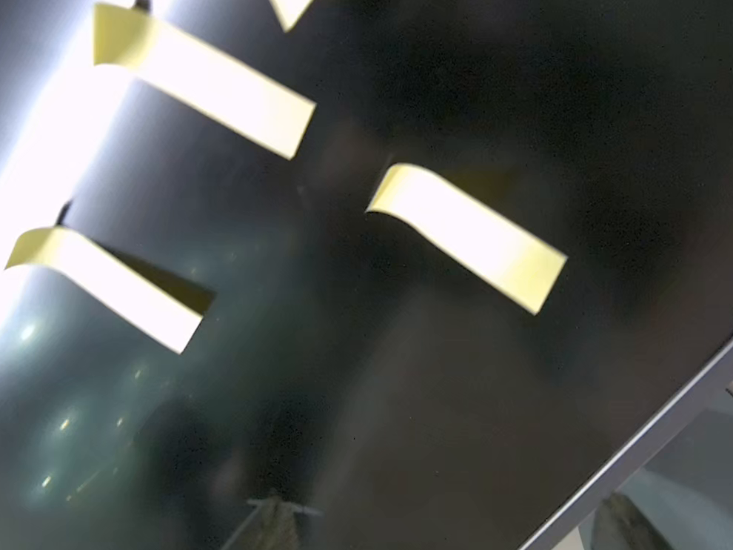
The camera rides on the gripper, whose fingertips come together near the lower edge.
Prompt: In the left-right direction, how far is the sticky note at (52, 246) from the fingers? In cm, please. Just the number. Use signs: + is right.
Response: -14.9

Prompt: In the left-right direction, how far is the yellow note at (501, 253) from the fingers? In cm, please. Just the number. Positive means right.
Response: 2.0

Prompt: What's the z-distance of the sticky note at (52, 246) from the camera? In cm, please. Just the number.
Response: 19.0

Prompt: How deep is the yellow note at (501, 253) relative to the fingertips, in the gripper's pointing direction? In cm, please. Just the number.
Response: 8.5

